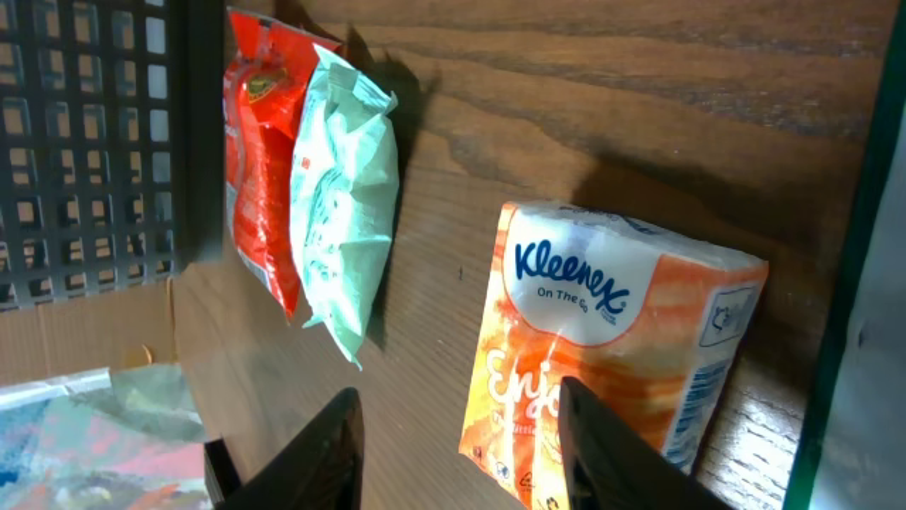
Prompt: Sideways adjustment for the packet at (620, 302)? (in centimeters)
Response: right: 3.3 cm

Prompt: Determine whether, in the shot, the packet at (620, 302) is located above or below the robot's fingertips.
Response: above

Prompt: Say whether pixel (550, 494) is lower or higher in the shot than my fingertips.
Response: lower

